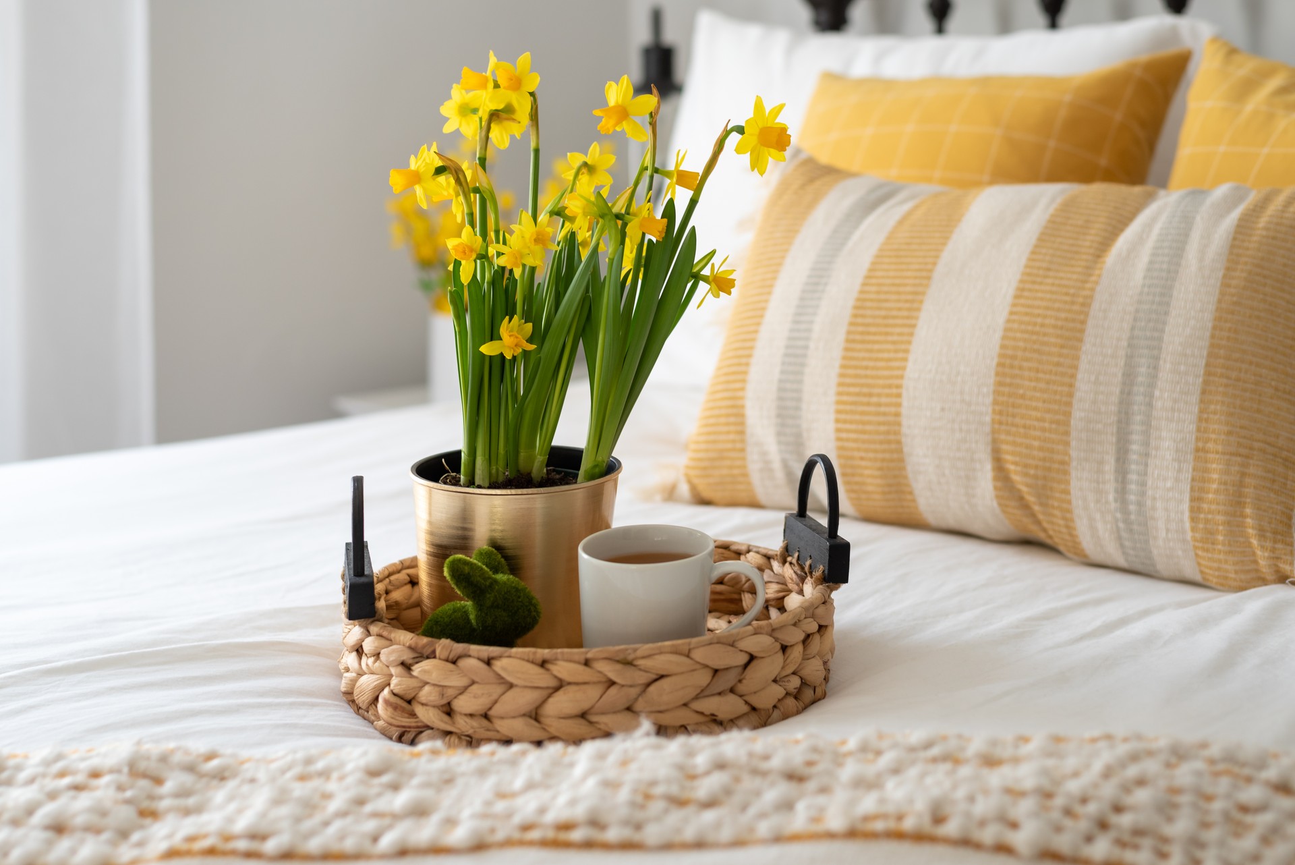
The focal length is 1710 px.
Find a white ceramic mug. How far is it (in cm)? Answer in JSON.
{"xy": [651, 586], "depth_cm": 104.3}
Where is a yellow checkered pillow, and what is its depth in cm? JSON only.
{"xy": [996, 126], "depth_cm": 171.1}
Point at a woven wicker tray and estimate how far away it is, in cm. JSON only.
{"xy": [595, 677], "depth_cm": 99.4}
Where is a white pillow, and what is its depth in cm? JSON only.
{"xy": [861, 56], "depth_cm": 205.5}
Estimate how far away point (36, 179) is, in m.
2.485
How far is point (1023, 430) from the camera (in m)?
1.327
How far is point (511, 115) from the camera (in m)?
1.055
